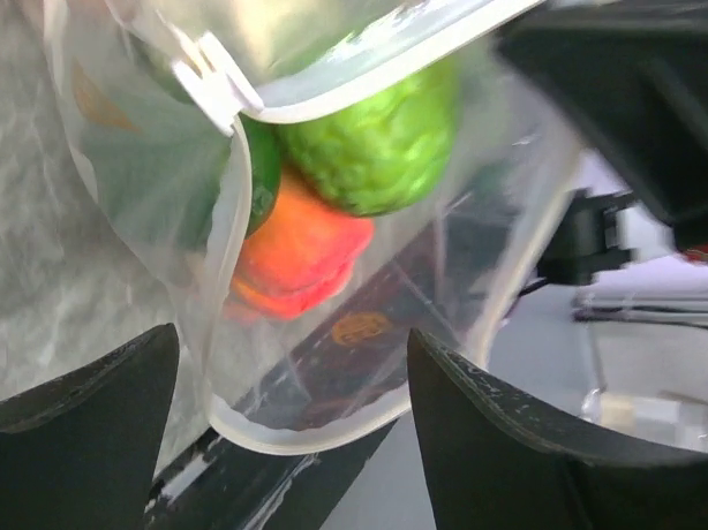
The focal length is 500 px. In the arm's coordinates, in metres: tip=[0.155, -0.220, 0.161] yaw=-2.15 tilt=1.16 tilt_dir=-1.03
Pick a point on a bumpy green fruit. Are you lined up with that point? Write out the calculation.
Bumpy green fruit: pixel (369, 152)
Where the gripper would land if it went straight down: (89, 328)
Error right in the picture ≈ 0.030 m
Error up in the picture ≈ 0.062 m
Picture right, in the arm's axes = (cos(yaw), sin(yaw)) = (cos(-2.15), sin(-2.15)) = (-0.547, -0.837)
Picture up, in the arm's axes = (-sin(yaw), cos(yaw)) = (0.837, -0.547)
Move = error right * picture right + error up * picture up = 0.030 * (-0.547, -0.837) + 0.062 * (0.837, -0.547) = (0.035, -0.059) m
New position = tip + move = (0.155, -0.220) + (0.035, -0.059) = (0.190, -0.279) m
Length of the move = sqrt(0.035^2 + (-0.059)^2) = 0.069 m
Lined up (within 0.02 m)? 0.069 >= 0.02, so no
